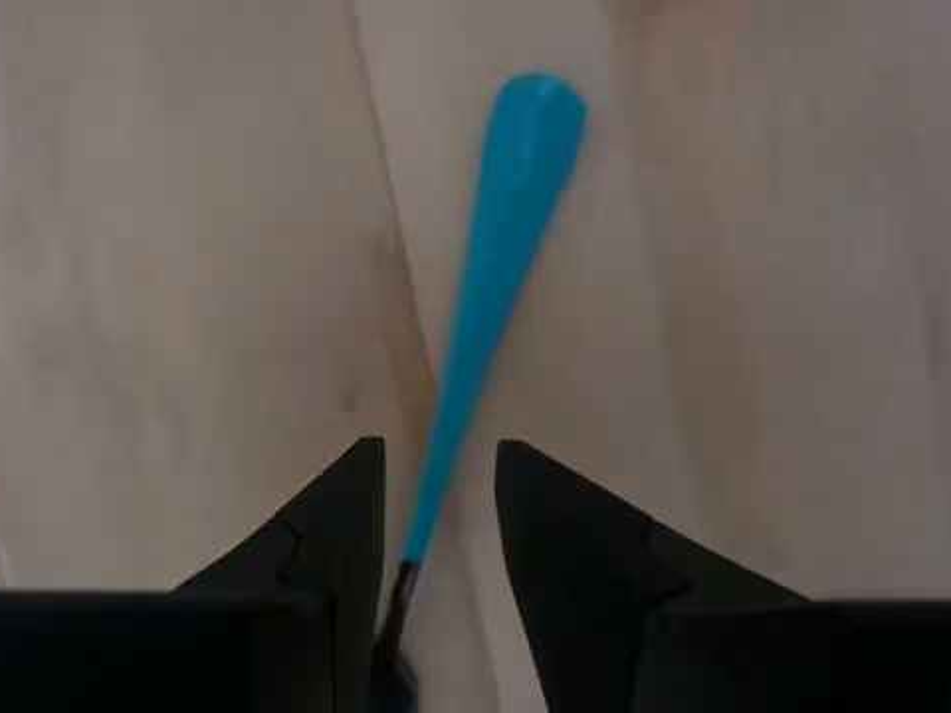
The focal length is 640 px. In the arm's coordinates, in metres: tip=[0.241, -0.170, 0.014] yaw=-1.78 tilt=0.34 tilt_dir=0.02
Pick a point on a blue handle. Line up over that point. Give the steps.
Blue handle: pixel (537, 111)
Where the gripper would land: (449, 454)
Error right in the picture ≈ 0.017 m
Error up in the picture ≈ 0.066 m
Picture right, in the arm's axes = (cos(yaw), sin(yaw)) = (cos(-1.78), sin(-1.78)) = (-0.208, -0.978)
Picture up, in the arm's axes = (-sin(yaw), cos(yaw)) = (0.978, -0.208)
Move = error right * picture right + error up * picture up = 0.017 * (-0.208, -0.978) + 0.066 * (0.978, -0.208) = (0.061, -0.030) m
Goal = tip + move = (0.241, -0.170) + (0.061, -0.030) = (0.302, -0.200) m
Distance to move = sqrt(0.061^2 + (-0.030)^2) = 0.068 m
Lined up before the move (within 0.02 m)? 0.068 >= 0.02, so no
